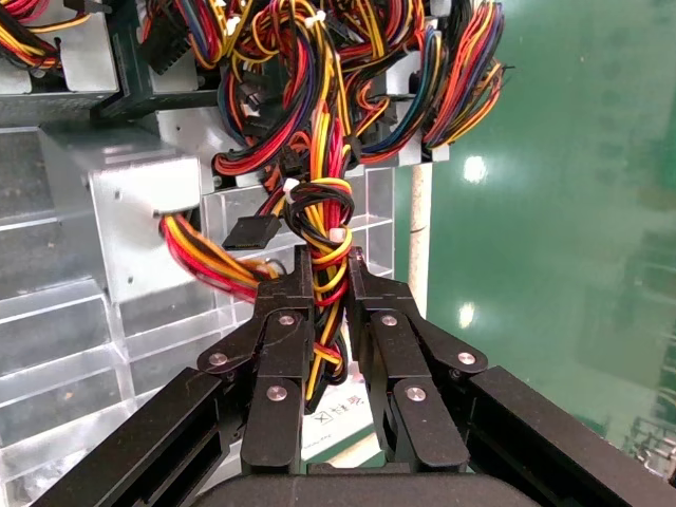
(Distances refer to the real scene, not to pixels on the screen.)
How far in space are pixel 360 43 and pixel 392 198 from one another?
313 millimetres

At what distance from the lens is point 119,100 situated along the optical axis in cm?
31.7

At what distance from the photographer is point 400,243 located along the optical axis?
719 millimetres

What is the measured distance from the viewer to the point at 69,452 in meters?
0.453

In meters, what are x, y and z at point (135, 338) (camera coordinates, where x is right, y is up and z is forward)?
(-0.218, -0.091, 0.476)

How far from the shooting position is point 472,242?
2.894 ft

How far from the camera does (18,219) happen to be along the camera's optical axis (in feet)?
1.254

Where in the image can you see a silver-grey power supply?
[137,211]

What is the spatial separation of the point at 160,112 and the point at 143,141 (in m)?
0.025

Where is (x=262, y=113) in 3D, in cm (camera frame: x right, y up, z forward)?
(-5.8, 10.6, 34.5)

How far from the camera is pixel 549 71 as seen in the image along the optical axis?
913mm

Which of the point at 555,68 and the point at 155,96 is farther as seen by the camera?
the point at 555,68

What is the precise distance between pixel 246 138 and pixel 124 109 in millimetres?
93

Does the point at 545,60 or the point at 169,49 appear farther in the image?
the point at 545,60

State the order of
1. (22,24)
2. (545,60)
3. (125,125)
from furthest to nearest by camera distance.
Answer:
(545,60), (125,125), (22,24)

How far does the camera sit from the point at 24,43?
0.780ft

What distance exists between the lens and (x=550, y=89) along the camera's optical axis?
93.4 centimetres

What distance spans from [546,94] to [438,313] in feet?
1.555
